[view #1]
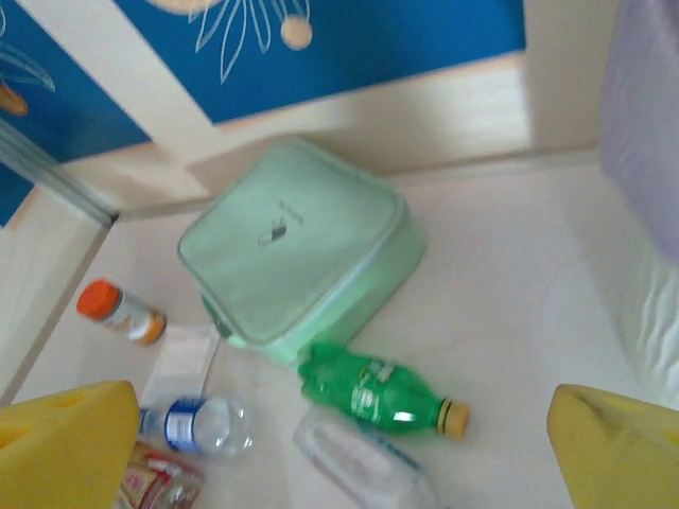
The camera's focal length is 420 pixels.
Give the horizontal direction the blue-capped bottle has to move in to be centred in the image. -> right
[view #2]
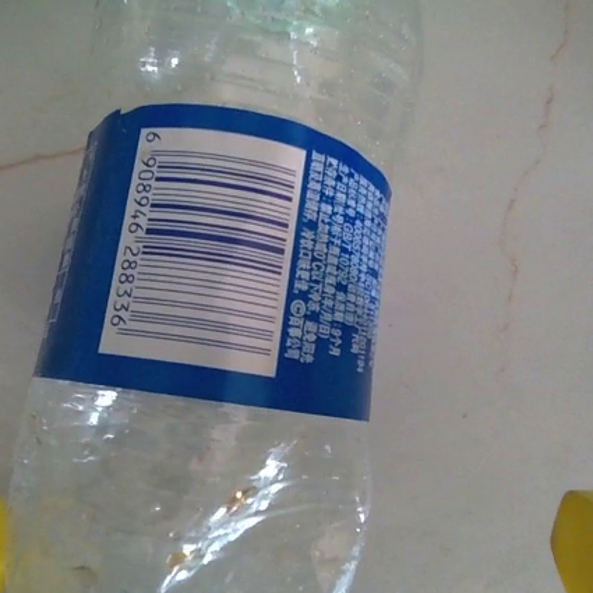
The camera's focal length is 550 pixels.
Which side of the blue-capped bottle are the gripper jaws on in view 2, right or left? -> right
